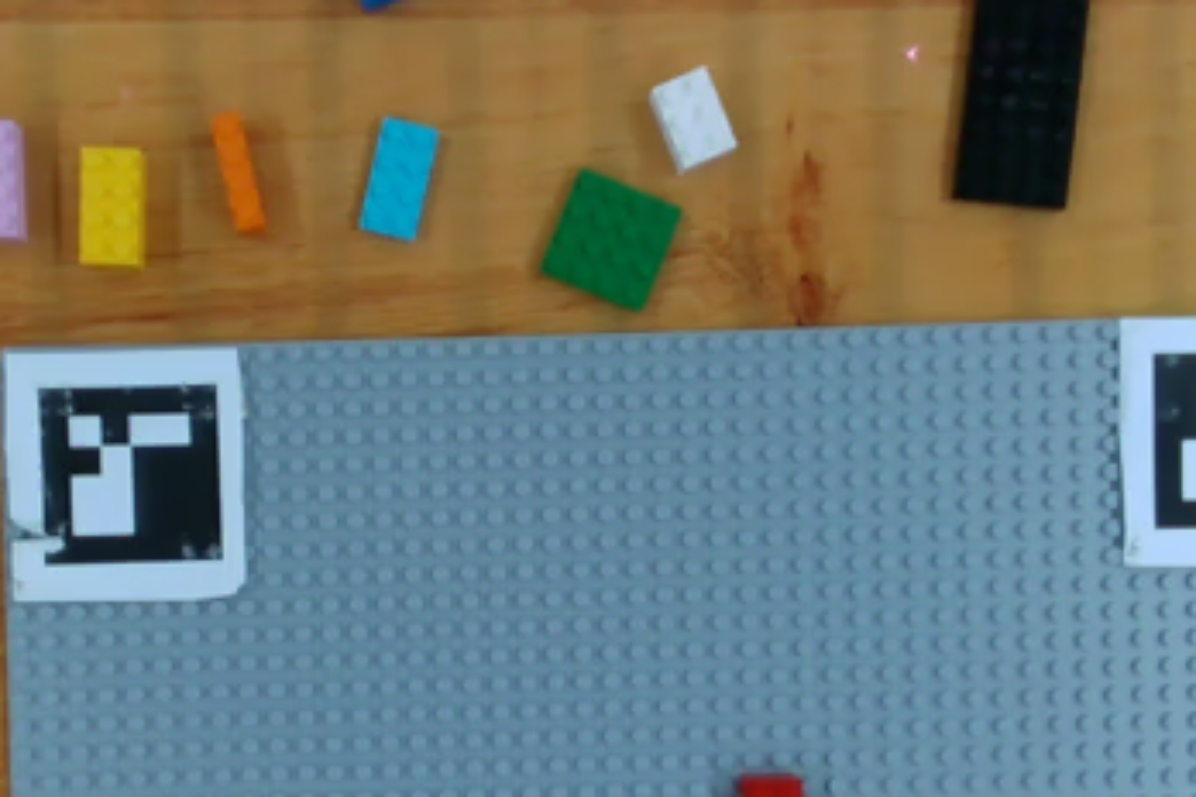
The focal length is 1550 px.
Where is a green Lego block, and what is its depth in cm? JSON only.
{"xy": [603, 252], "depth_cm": 43.2}
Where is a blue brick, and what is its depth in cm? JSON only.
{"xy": [407, 149], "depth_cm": 42.9}
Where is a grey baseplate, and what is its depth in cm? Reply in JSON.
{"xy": [658, 561], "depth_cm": 43.4}
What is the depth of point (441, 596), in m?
0.43
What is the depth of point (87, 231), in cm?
42.1
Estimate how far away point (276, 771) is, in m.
0.43
